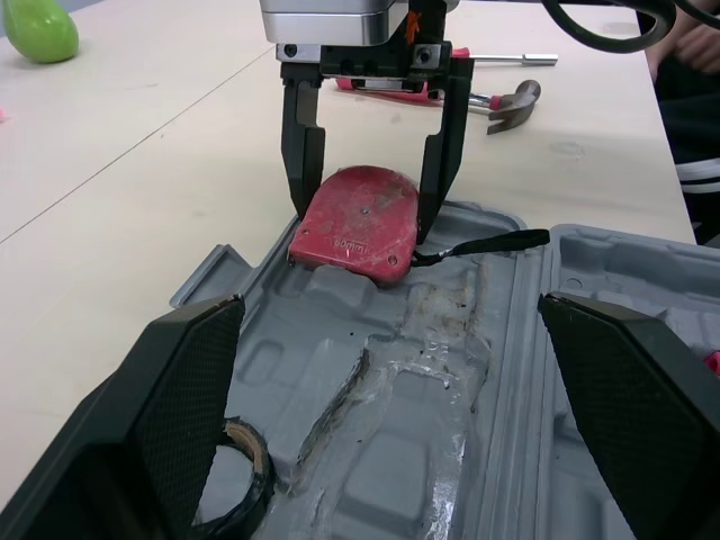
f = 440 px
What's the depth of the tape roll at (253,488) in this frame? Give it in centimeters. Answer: 14.6
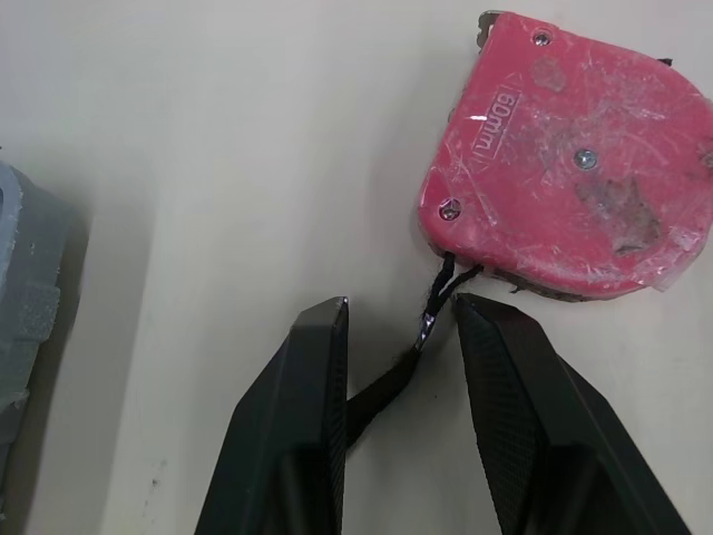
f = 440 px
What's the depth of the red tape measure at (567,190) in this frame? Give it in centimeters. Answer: 9.4
